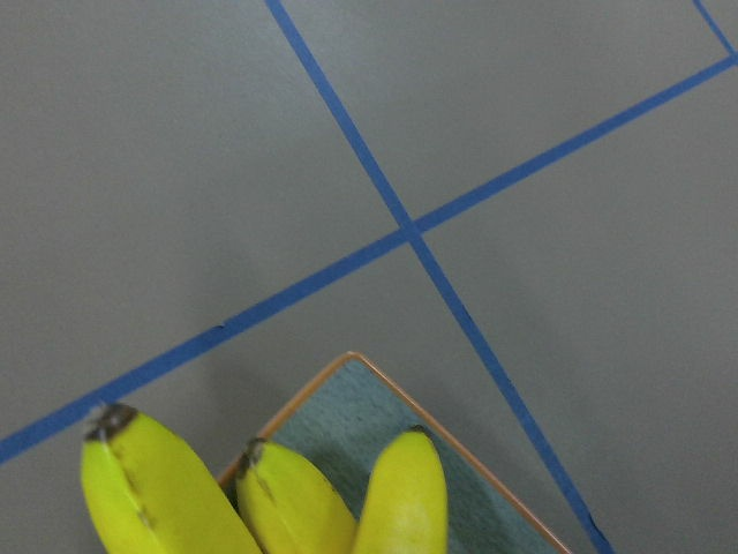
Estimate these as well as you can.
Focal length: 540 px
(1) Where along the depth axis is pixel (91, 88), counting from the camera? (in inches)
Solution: roughly 12.4 inches
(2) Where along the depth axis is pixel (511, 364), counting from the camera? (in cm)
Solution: roughly 34.9 centimeters
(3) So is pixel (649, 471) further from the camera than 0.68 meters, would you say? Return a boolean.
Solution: false
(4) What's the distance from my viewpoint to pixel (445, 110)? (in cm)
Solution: roughly 38.7 centimeters
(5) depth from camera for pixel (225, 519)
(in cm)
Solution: roughly 20.0 centimeters
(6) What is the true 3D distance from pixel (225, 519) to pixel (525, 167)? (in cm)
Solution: roughly 31.0 centimeters
